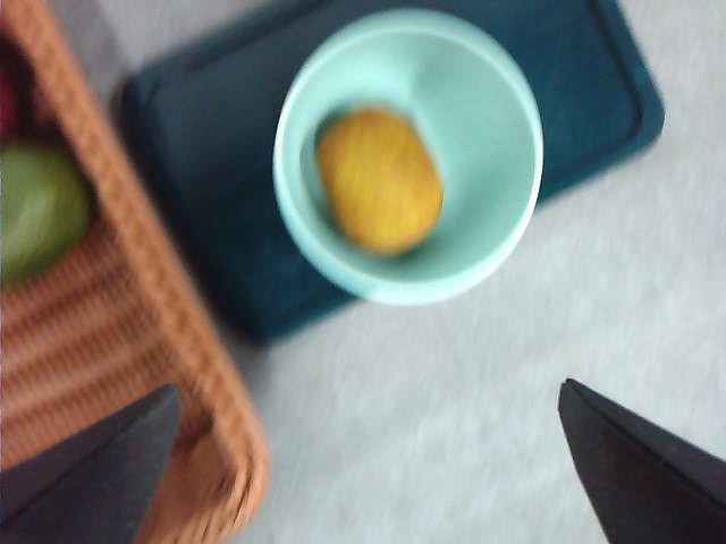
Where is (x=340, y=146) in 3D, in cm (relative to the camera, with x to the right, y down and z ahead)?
(-1.5, -6.0, 24.4)

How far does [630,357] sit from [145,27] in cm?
32.9

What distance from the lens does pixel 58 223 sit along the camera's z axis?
0.236 meters

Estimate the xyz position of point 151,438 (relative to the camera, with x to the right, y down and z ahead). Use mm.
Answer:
(-46, 35, 109)

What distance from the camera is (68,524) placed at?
8.5 cm

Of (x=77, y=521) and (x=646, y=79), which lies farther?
(x=646, y=79)

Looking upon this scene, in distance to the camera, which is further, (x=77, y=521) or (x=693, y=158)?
(x=693, y=158)

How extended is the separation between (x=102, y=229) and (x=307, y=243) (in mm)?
120

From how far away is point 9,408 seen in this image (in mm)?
280

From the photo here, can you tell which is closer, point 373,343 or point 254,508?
point 254,508

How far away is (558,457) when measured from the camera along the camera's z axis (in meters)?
0.298

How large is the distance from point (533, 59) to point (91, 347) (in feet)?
0.953

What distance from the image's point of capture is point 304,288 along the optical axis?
0.287m

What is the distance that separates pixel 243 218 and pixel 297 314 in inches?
2.41

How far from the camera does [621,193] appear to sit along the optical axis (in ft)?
0.971

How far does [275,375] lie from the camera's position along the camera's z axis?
29.1 cm

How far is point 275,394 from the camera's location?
292mm

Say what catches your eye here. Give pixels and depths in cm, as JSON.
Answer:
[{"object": "mint-green bowl", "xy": [488, 113], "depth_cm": 25.6}, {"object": "brownish-orange fruit", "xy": [380, 180], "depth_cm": 24.2}]
